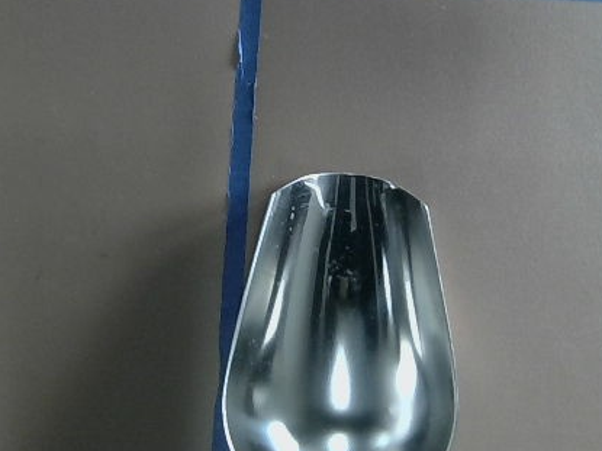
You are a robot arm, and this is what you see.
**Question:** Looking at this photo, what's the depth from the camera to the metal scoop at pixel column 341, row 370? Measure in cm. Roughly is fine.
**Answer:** It's about 30cm away.

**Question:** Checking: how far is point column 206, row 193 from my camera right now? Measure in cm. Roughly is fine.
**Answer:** Maybe 32cm.

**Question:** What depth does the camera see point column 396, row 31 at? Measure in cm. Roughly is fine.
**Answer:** Estimated at 31cm.

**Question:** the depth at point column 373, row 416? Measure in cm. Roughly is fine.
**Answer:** I'd say 30cm.

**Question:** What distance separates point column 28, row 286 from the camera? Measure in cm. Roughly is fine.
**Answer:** I'd estimate 32cm.

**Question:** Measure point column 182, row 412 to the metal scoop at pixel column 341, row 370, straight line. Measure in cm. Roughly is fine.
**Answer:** They're about 8cm apart.

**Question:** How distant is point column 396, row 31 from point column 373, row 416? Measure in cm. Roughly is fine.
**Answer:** The distance is about 18cm.

